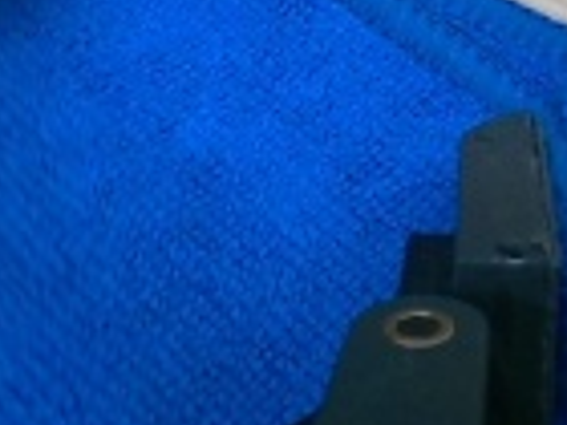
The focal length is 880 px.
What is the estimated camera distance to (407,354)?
0.213 feet

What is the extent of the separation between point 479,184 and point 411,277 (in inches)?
0.43

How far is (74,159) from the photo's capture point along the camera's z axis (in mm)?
111

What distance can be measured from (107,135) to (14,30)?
2.6cm

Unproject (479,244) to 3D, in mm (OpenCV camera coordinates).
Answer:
(16, 3, 73)

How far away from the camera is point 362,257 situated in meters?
0.097

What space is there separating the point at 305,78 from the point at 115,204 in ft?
0.085

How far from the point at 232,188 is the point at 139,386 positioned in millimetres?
23

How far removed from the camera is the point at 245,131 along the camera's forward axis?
106mm

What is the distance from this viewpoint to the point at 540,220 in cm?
7.5

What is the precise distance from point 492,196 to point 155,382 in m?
0.041

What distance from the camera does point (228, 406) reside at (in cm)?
9.5

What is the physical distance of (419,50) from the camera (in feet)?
0.345

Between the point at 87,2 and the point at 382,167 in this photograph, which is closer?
the point at 382,167

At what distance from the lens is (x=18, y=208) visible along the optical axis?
0.110 metres

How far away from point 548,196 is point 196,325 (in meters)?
0.041

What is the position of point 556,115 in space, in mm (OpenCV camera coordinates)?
(30, -11, 95)

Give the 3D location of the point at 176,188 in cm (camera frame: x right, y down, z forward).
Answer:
(-1.2, -0.3, 10.6)

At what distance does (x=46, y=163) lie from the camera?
0.112 metres
